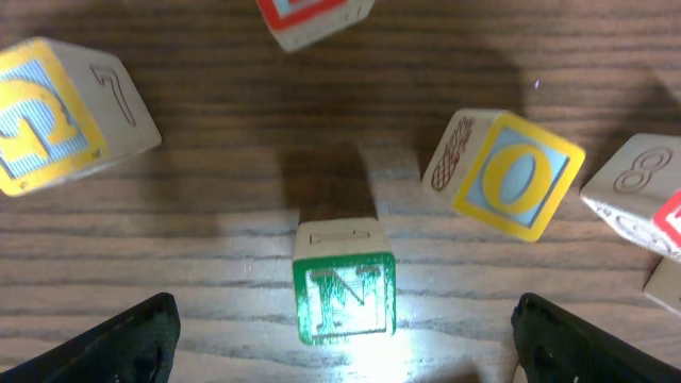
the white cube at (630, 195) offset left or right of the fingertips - right: 9.3 centimeters
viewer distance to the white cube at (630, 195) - 11.0 centimeters
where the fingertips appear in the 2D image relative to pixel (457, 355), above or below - above
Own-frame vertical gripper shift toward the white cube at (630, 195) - up
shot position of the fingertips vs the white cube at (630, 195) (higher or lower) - lower
